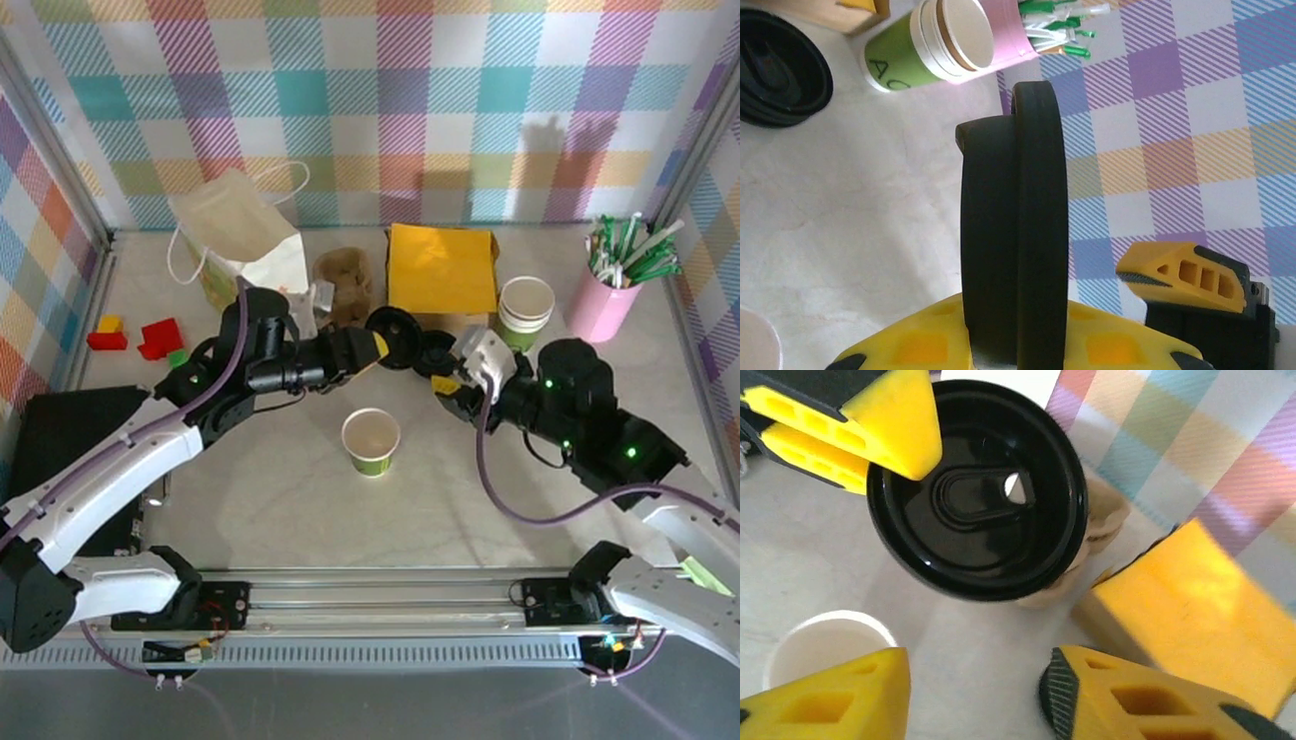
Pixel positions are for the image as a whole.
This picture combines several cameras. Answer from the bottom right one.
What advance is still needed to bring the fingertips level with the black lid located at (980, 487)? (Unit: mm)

86 mm

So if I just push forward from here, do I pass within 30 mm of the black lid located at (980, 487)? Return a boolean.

true

